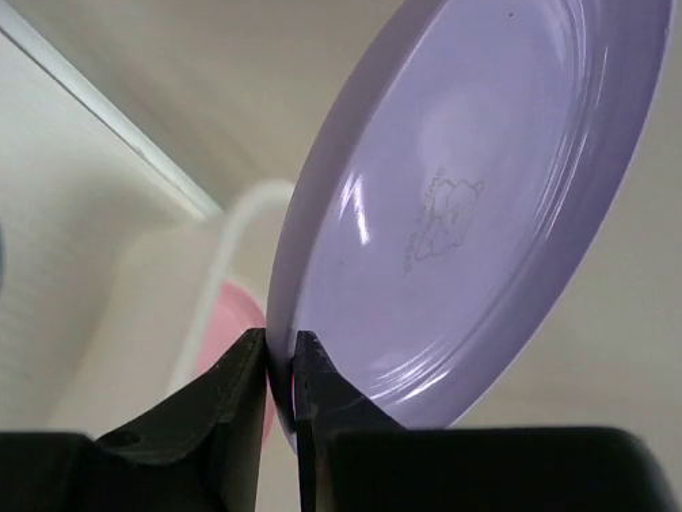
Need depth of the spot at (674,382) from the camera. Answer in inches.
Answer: About 26.2 in from the camera.
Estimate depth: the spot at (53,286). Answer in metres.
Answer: The camera is 0.384 m from the spot at (53,286).
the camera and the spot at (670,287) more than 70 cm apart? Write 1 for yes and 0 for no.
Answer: 0
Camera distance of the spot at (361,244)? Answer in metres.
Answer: 0.167 m from the camera.
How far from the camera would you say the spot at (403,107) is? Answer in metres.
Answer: I'd estimate 0.150 m.
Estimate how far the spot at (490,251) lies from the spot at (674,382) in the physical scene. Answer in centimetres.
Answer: About 57.7 cm apart.
